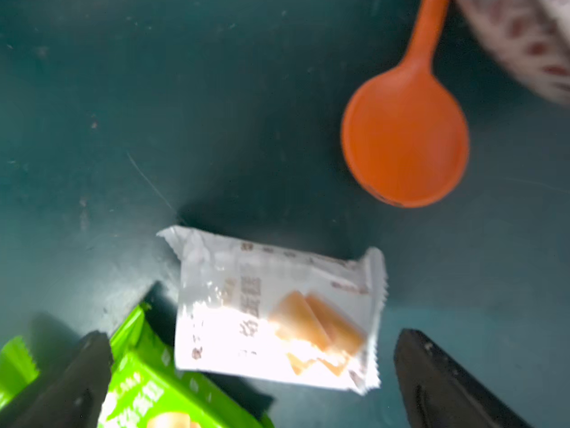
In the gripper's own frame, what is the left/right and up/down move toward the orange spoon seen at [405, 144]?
0.057 m right, 0.050 m up.
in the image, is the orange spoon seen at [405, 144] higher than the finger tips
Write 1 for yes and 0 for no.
1.
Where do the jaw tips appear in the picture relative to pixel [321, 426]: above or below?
Above.
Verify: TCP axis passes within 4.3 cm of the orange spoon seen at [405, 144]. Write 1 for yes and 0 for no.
0
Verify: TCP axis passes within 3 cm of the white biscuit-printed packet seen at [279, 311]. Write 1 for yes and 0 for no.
1
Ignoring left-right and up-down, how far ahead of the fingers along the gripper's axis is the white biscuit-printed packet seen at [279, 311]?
0.016 m.
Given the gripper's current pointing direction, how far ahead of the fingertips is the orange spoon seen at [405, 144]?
0.041 m.
